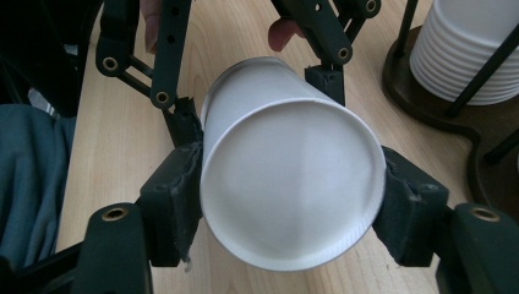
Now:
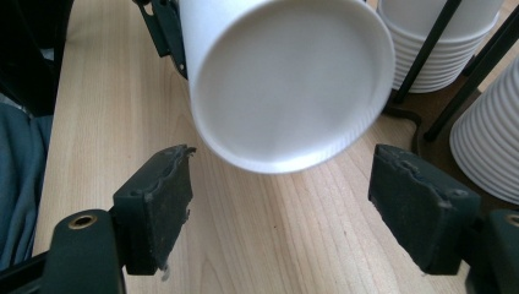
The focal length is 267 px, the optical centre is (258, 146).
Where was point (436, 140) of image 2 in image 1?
[500, 163]
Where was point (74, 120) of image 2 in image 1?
[95, 126]
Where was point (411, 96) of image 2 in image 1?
[469, 108]
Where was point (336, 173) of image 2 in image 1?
hidden
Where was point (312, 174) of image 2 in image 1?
hidden
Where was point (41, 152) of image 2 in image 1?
[63, 158]
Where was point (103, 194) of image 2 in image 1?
hidden
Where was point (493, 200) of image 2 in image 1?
out of view
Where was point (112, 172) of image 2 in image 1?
[132, 183]
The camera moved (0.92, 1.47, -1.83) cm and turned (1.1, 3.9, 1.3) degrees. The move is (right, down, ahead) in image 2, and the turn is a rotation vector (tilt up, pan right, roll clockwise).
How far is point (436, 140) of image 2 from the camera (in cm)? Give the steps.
Match in image 1: (500, 163)
Lens distortion: small
With the camera's turn undone = (500, 163) rotated by (-1.1, -3.9, -1.3) degrees = (469, 162)
Shift in x = 469 - 436 = 33 px
Pixels from centre = 469 - 258 = 211 px
Depth = (focal length × move right - pixels from centre × move ahead) / shift = (267 × 0.92 - 211 × (-1.83)) / 33 = (245.64 - (-386.13)) / 33 = 631.77 / 33 = 19.1 cm
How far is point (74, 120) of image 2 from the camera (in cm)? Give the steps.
Match in image 1: (95, 126)
Lens distortion: small
With the camera's turn undone = (95, 126) rotated by (-1.1, -3.9, -1.3) degrees = (69, 134)
Shift in y = 134 - 120 = 14 px
Pixels from centre = 134 - 146 = -12 px
Depth = (focal length × move down - pixels from centre × move ahead) / shift = (267 × 1.47 - (-12) × (-1.83)) / 14 = (392.49 - 21.96) / 14 = 370.53 / 14 = 26.5 cm
